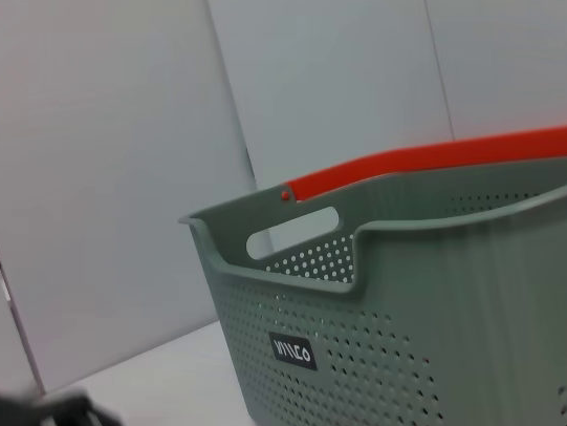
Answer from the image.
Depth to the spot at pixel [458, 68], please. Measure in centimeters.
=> 58.7
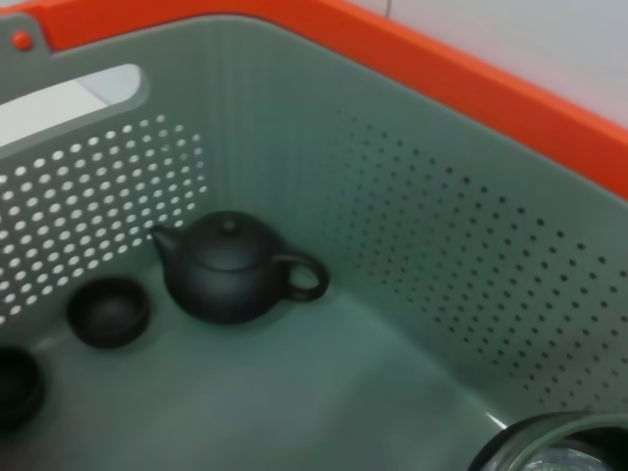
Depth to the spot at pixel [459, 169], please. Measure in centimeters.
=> 29.0
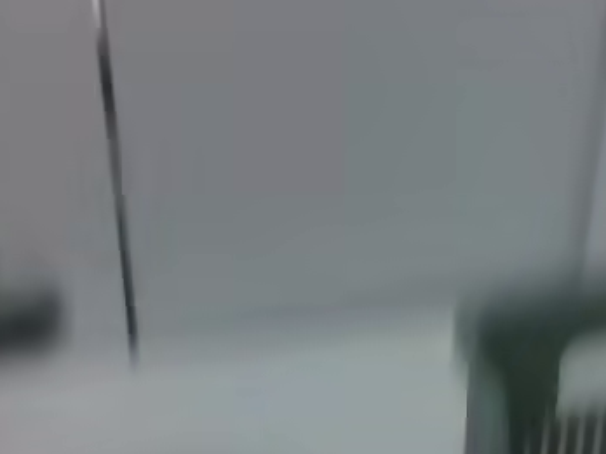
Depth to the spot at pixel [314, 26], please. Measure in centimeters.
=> 72.1
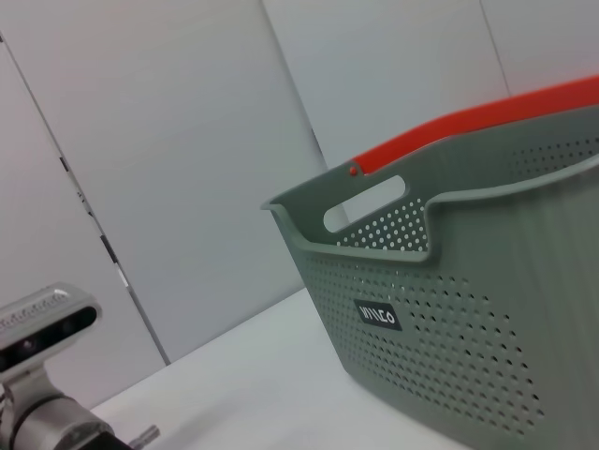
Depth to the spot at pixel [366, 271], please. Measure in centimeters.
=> 41.3
